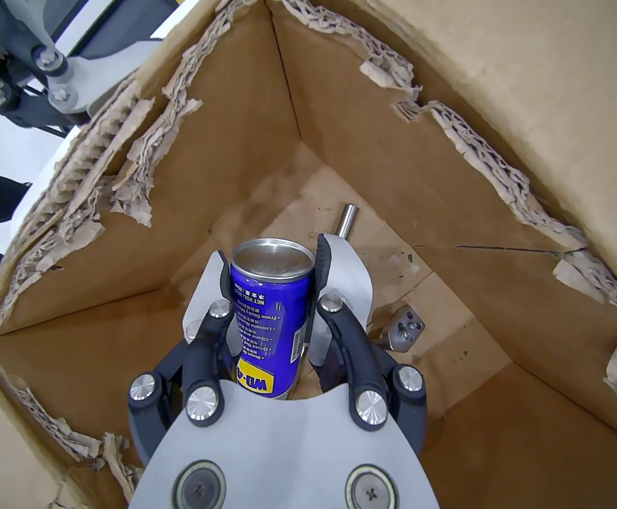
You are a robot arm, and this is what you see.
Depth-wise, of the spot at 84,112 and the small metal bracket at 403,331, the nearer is the spot at 84,112.
